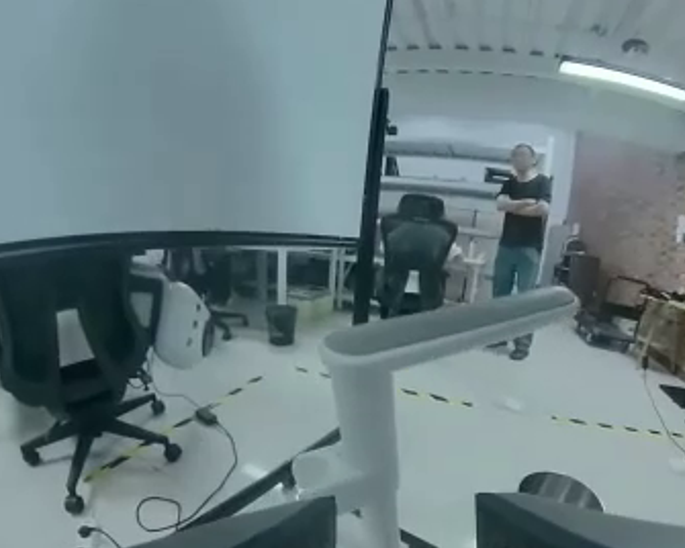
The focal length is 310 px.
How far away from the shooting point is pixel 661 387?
1.606 m

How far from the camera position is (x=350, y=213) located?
0.604 m

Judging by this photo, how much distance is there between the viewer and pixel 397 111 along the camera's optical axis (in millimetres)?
3681

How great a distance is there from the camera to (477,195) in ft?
10.027

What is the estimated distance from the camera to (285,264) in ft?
8.341

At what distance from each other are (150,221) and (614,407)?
2.382 meters

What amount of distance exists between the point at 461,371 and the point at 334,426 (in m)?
1.097

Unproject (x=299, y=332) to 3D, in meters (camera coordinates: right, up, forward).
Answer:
(-0.379, -0.495, 2.662)

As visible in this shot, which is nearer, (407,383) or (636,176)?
(407,383)

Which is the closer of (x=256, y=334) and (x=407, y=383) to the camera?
(x=407, y=383)

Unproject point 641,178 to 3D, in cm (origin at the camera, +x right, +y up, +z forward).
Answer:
(419.0, 164.2, 324.7)

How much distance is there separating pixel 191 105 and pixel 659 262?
455.4 cm

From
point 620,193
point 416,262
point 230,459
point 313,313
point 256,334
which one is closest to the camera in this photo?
point 230,459

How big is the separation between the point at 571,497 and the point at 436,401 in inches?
39.97

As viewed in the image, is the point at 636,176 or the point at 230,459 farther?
the point at 636,176

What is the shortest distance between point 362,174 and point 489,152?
299.8 centimetres

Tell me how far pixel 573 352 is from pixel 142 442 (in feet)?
11.213

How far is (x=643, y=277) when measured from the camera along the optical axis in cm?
294.3

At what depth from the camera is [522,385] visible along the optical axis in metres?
1.729

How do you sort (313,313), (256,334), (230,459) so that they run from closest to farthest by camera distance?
(230,459)
(256,334)
(313,313)

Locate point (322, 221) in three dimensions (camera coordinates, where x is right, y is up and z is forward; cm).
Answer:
(-3.6, 9.1, 55.1)

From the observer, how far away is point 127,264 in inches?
36.80

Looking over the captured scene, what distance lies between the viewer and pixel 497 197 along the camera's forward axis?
2.447 m
